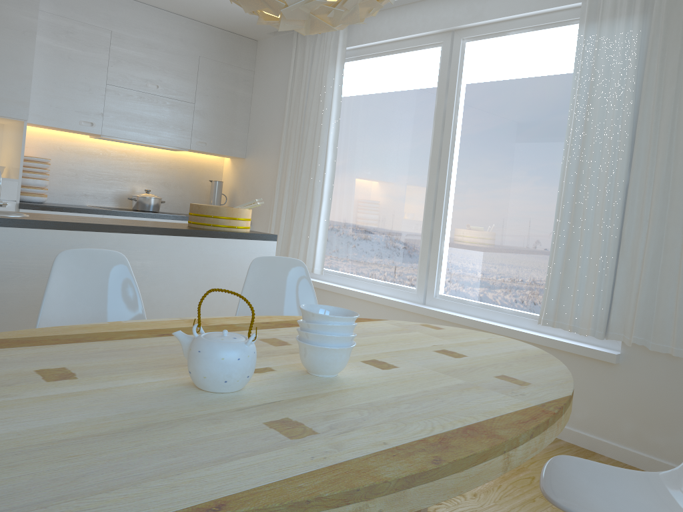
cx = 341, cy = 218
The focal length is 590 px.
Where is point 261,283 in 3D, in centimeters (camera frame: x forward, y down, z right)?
(262, 29, -36)

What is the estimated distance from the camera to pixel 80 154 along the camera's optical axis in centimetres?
508

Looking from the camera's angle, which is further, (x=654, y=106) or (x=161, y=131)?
(x=161, y=131)

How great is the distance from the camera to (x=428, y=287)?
4.10m

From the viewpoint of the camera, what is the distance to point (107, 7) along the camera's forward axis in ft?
15.6

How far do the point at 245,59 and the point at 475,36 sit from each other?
2514mm

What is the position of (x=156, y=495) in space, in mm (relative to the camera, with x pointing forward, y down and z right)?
(793, 372, -249)

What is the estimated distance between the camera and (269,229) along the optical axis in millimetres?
5269

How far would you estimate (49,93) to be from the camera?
4.52 m

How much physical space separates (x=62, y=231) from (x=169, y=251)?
0.55 m

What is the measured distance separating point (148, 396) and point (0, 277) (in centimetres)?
181

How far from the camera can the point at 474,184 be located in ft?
12.9

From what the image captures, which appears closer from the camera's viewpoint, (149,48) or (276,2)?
(276,2)

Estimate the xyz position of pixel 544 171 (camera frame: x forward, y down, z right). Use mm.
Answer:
(3565, -285, 1227)

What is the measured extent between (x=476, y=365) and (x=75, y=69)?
13.6 feet

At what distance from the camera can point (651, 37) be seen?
301cm

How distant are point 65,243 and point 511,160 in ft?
8.54

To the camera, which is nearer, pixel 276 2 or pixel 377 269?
pixel 276 2

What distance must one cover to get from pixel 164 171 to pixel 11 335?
4245 mm

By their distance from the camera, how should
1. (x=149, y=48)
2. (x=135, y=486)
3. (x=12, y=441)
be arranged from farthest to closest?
(x=149, y=48) > (x=12, y=441) > (x=135, y=486)

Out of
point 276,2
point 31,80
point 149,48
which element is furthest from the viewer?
point 149,48

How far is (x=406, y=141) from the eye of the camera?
14.4ft

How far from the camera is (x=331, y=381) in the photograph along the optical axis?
1407 mm
